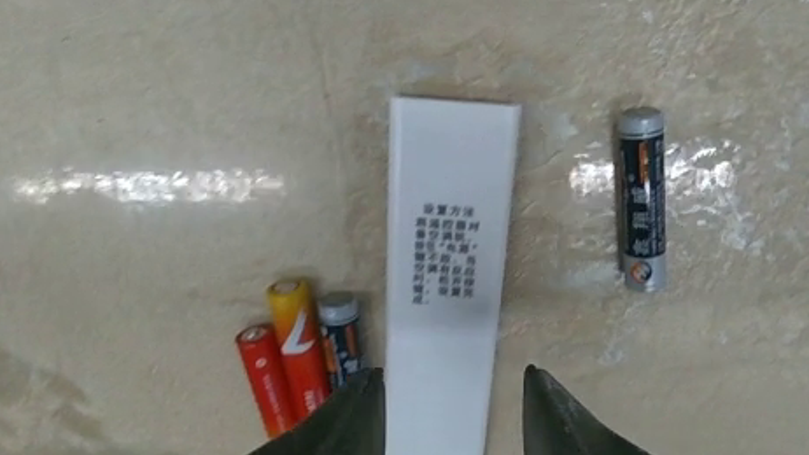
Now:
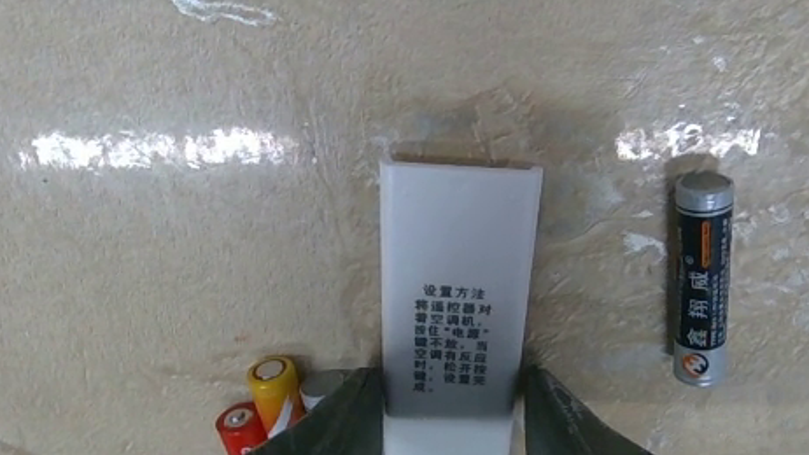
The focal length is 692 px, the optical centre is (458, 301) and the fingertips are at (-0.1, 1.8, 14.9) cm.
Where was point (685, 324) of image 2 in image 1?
[631, 236]
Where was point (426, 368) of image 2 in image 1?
[423, 281]
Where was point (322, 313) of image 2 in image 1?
[328, 238]
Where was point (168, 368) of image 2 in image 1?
[194, 292]
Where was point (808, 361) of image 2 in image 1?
[737, 276]
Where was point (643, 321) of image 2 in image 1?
[597, 241]
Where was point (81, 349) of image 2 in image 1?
[118, 276]
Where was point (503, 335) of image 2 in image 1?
[488, 253]
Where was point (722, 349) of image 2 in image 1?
[663, 258]
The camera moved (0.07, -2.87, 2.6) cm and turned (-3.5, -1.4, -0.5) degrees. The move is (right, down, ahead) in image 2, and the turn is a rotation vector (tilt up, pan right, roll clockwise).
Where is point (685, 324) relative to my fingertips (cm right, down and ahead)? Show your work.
Same point in image 1: (631, 236)
Lens distortion: small
Corrected for the turn = (631, 236) rotated by (3.5, 1.4, 0.5) degrees = (651, 194)
Disparity in y = 194 - 324 = -130 px
Pixels from centre = 194 - 301 = -107 px
Depth = (focal length * move down - pixels from centre * move ahead) / disparity = (692 * (-2.87) - (-107) * 2.6) / (-130) = (-1986.04 - (-278.2)) / (-130) = -1707.84 / (-130) = 13.1 cm
Right of the camera = (x - centre x) * depth / focal length = (685 - 458) * 13.1 / 692 = 4.3 cm
Down from the camera = (y - centre y) * depth / focal length = (324 - 301) * 13.1 / 692 = 0.4 cm
From the fingertips = (right, down, depth) - fingertips = (4.3, 0.4, 13.1) - (-0.1, 1.8, 14.9) = (4.4, -1.4, -1.8) cm
If I closed now, would that point be between the fingertips? no
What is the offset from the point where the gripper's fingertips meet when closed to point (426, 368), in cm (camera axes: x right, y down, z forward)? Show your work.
Same point in image 1: (423, 281)
Lens distortion: small
Corrected for the turn = (423, 281) rotated by (3.5, 1.4, 0.5) degrees = (440, 238)
Disparity in y = 238 - 368 = -130 px
Pixels from centre = 238 - 301 = -63 px
Depth = (focal length * move down - pixels from centre * move ahead) / disparity = (692 * (-2.87) - (-63) * 2.6) / (-130) = (-1986.04 - (-163.8)) / (-130) = -1822.24 / (-130) = 14.0 cm
Right of the camera = (x - centre x) * depth / focal length = (426 - 458) * 14.0 / 692 = -0.6 cm
Down from the camera = (y - centre y) * depth / focal length = (368 - 301) * 14.0 / 692 = 1.4 cm
From the fingertips = (right, down, depth) - fingertips = (-0.6, 1.4, 14.0) - (-0.1, 1.8, 14.9) = (-0.5, -0.4, -0.9) cm
If I closed now, would that point be between the fingertips? yes
